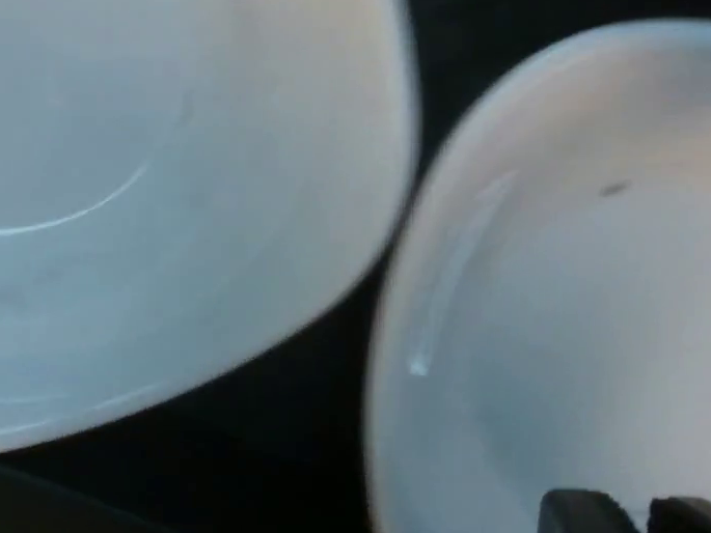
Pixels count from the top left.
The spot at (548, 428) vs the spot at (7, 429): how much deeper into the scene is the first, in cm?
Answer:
Around 4.9 centimetres
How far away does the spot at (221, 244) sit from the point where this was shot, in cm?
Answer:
Around 16.0 centimetres
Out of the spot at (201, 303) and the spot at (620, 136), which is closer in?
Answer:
The spot at (201, 303)
